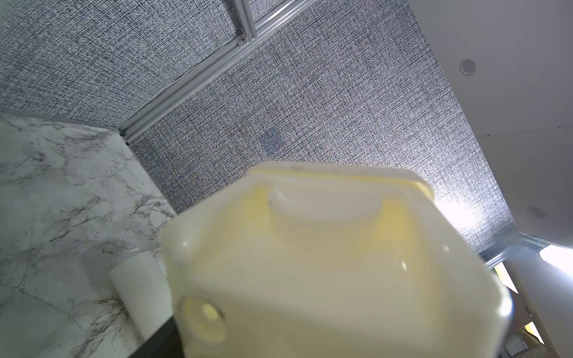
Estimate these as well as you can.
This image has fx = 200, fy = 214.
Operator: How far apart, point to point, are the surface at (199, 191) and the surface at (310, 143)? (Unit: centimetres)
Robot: 39.1
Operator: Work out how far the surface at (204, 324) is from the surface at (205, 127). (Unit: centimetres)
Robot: 65.4
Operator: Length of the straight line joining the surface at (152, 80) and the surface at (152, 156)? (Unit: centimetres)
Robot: 21.4
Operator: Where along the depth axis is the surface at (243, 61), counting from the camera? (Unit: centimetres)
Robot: 60.2
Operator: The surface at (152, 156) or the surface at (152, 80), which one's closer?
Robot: surface at (152, 80)
